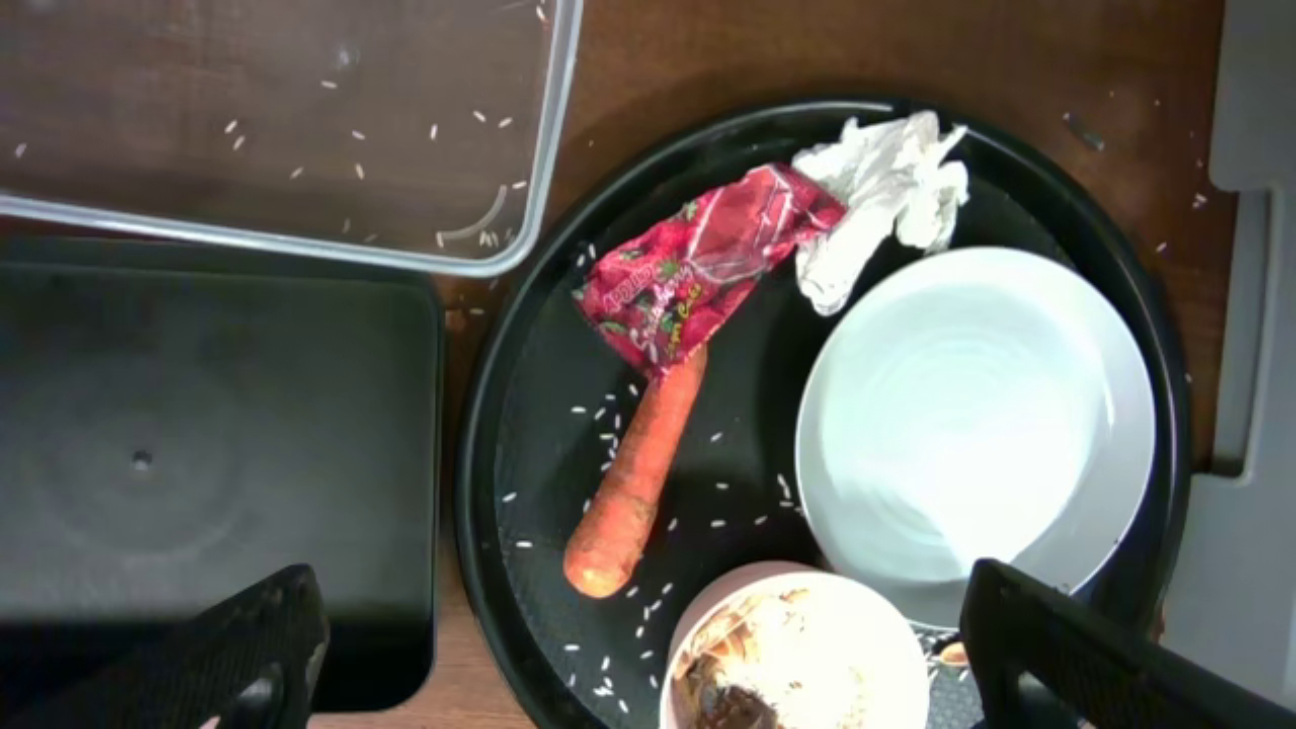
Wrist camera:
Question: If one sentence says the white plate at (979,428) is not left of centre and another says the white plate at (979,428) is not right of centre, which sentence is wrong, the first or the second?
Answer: The second.

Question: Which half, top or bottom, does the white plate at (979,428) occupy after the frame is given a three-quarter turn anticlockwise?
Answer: Bottom.

